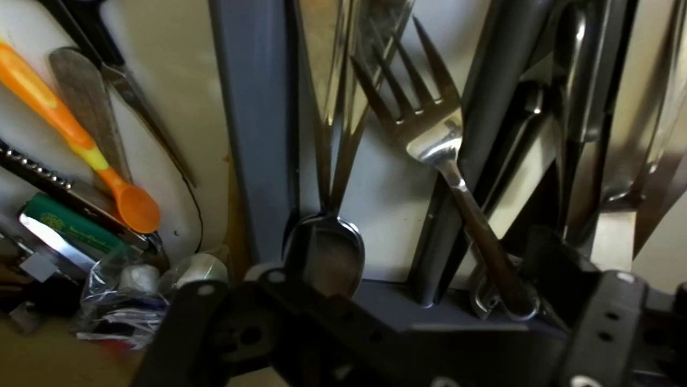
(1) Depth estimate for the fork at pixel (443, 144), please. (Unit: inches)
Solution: around 8.0 inches
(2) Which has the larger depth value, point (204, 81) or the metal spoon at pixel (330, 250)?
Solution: the metal spoon at pixel (330, 250)
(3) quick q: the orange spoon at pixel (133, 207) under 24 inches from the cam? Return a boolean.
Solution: true
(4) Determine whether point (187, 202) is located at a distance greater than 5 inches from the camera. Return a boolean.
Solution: true
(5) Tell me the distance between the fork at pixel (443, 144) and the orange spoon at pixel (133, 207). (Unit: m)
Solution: around 0.206 metres
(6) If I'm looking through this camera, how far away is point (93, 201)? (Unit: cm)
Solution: around 26.4 centimetres
